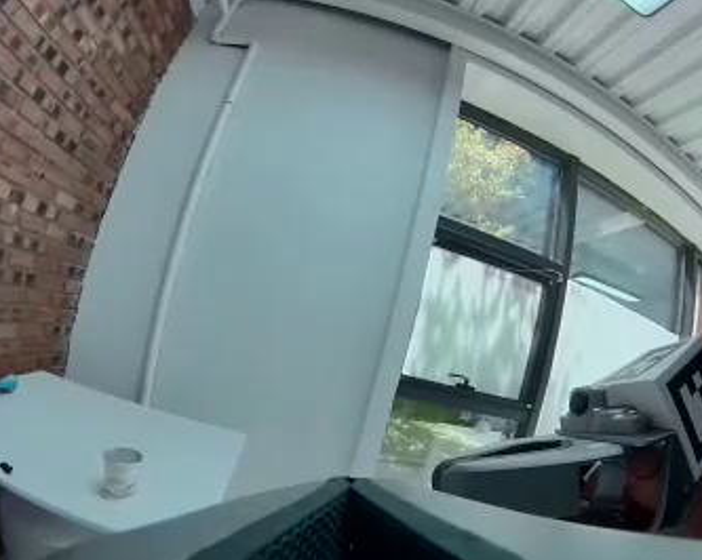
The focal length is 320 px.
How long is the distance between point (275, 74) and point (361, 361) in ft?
4.51

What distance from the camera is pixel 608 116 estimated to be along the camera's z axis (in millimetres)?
1592

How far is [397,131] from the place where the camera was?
1.43 meters

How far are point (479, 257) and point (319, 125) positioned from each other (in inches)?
43.05

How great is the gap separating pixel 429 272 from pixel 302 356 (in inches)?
34.13

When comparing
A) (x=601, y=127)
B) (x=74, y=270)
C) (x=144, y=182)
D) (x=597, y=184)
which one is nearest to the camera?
(x=74, y=270)

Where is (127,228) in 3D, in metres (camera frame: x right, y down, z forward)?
(-0.933, -0.242, 1.189)

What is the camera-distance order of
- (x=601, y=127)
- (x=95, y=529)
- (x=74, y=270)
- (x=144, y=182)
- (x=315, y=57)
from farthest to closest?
(x=601, y=127), (x=315, y=57), (x=144, y=182), (x=74, y=270), (x=95, y=529)

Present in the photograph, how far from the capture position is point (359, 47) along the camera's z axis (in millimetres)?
1485

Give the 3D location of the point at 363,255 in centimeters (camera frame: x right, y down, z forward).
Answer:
(5.2, -10.1, 131.7)

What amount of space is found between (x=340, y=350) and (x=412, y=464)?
2.920ft

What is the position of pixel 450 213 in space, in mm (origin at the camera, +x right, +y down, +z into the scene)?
(561, -387, 1782)

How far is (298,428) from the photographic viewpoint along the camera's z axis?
1171 millimetres

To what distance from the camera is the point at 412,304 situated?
4.240 feet

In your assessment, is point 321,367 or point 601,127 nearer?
point 321,367

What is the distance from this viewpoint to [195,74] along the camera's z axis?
1340 mm

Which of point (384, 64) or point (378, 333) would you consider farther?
point (384, 64)

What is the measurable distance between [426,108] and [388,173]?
1.423 feet

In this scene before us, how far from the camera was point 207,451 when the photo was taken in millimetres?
741

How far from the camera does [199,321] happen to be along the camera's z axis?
1.18 metres

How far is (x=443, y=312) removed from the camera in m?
1.70

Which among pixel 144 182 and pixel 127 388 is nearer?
pixel 127 388

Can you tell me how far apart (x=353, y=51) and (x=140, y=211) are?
1.26 meters
